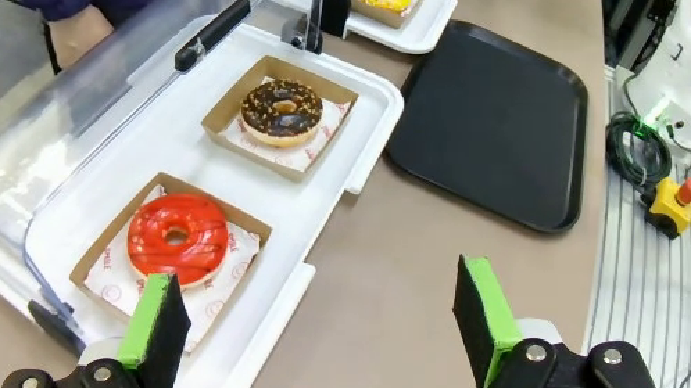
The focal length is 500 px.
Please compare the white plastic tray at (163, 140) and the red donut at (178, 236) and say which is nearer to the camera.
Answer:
the red donut
